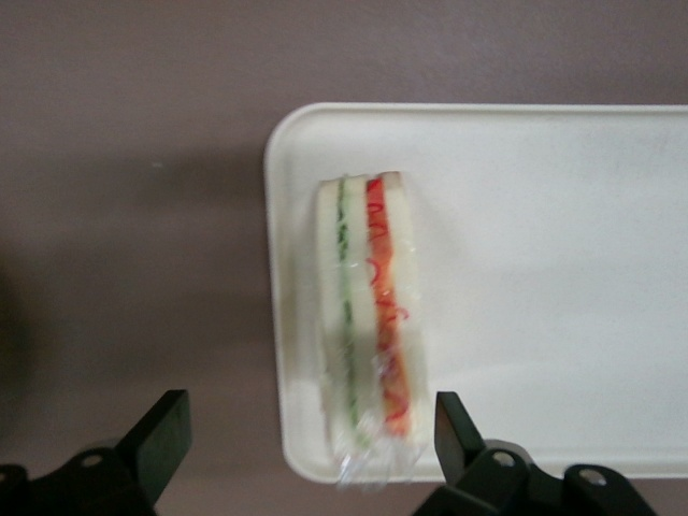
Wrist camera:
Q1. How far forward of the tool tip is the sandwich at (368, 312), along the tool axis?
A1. 3.0 cm.

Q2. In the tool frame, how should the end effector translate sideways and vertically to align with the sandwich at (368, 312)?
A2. Right by 2.2 cm, then up by 2.6 cm.

